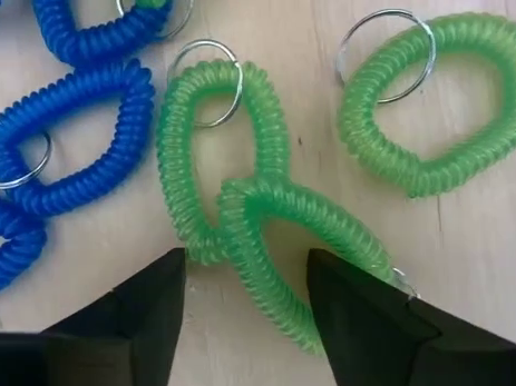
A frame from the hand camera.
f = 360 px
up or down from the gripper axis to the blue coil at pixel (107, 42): up
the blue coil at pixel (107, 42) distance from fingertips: 7.7 cm
